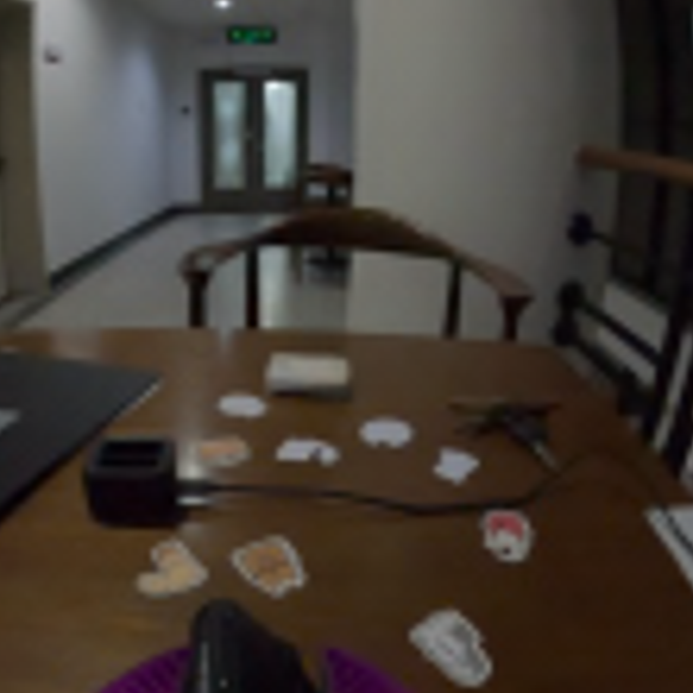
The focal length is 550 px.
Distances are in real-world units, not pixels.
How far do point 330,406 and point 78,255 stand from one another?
3.96 m

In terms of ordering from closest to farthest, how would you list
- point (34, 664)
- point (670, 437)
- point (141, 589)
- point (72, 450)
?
point (34, 664) < point (141, 589) < point (72, 450) < point (670, 437)

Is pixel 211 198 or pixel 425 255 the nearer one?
pixel 425 255

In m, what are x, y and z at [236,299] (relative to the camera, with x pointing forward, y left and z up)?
(3.396, 0.675, 0.306)

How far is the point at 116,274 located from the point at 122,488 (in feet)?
12.80

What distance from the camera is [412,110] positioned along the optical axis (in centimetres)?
142.4

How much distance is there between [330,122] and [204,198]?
68.52 inches

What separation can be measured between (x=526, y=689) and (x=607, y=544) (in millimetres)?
132

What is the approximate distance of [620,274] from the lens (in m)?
5.06

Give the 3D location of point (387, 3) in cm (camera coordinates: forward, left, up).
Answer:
(136.3, -16.4, 100.6)

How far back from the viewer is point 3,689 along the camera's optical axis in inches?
6.38

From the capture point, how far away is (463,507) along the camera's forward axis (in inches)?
12.71

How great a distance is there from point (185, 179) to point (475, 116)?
18.212 ft

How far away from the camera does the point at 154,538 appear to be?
27.1 centimetres

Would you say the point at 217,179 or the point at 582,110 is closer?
the point at 582,110

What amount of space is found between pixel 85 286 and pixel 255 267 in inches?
106.61

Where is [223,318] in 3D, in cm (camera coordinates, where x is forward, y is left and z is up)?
(306.2, 68.2, 17.1)

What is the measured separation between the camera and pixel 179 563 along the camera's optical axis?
0.836ft

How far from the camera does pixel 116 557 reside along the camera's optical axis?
25.3 centimetres

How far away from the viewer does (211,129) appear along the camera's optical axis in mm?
6037

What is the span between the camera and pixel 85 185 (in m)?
3.79

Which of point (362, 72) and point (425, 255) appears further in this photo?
point (362, 72)

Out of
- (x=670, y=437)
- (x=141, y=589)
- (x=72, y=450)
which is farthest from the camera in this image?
(x=670, y=437)
